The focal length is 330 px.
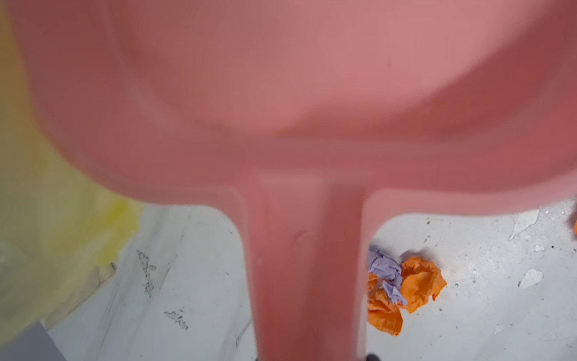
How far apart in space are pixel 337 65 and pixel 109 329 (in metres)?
0.405

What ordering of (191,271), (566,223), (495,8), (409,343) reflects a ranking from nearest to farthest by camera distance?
(495,8) < (566,223) < (409,343) < (191,271)

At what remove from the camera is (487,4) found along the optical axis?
7.2 centimetres

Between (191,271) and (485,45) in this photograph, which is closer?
(485,45)

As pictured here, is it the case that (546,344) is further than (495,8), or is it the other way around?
(546,344)

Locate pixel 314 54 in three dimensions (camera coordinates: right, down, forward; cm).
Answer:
(0.7, -3.1, 9.0)

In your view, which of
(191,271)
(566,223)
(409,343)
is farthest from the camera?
(191,271)

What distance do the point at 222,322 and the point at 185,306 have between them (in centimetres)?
4.2

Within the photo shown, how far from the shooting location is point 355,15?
84mm

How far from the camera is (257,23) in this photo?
0.092 metres

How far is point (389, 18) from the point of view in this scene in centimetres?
8.1

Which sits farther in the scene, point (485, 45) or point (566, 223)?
point (566, 223)

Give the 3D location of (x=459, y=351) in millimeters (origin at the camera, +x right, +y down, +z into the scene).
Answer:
(141, 131, 260)

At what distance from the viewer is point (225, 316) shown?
0.331 m

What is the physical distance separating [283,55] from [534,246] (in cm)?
24.0

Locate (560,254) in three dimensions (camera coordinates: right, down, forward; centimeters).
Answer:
(19.8, 5.0, 22.4)

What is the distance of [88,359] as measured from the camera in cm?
40.6

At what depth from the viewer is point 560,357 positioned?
0.235 m

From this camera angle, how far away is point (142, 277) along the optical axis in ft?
1.166

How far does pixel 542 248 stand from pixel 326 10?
0.242 m

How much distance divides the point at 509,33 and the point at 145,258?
1.158 feet

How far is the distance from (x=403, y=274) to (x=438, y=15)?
8.51 inches

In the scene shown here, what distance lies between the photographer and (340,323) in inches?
2.69
